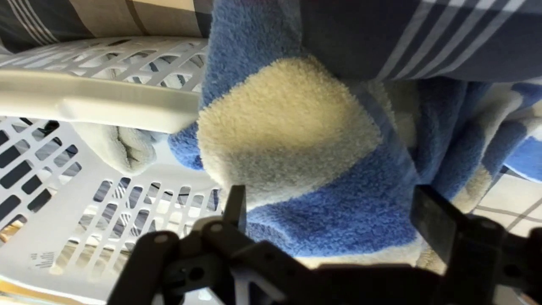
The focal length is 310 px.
Q: Guess how far the spot at pixel 322,157 is from the lens. In centimeters, please.
A: 16.3 cm
Q: Guess how far the towel at 288,118 is from the lens. In centimeters, please.
A: 16.1 cm
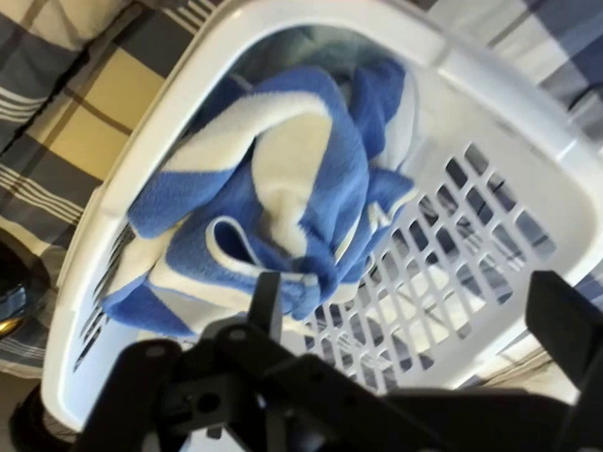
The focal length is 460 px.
Q: Guess how far the towel at 286,182 is from the lens. In centimeters, please.
A: 37.7 cm
Q: Guess how far the spot at pixel 446,368 is from the lens. In centimeters, please.
A: 52.1 cm
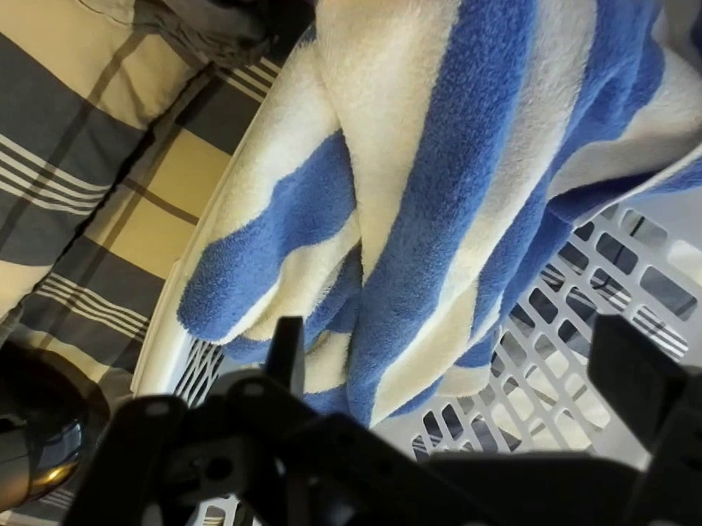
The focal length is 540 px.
Q: Guess how far the towel at 442,161 is from the lens. In centimeters, please.
A: 30.5 cm
Q: Guess how far the spot at pixel 13,109 is from the lens. In centimeters, please.
A: 37.6 cm
